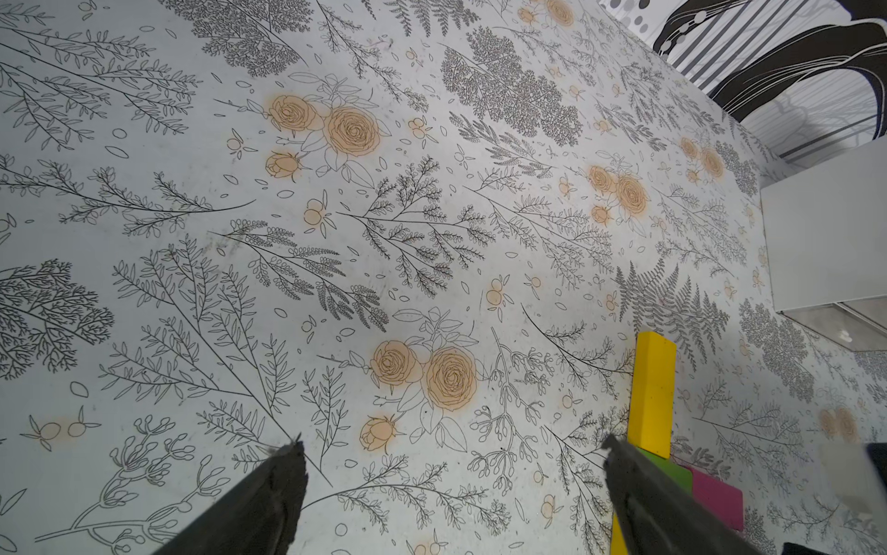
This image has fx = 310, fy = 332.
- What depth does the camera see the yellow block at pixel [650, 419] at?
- Approx. 245 millimeters.
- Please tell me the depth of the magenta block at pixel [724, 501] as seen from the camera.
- Approx. 251 millimeters.
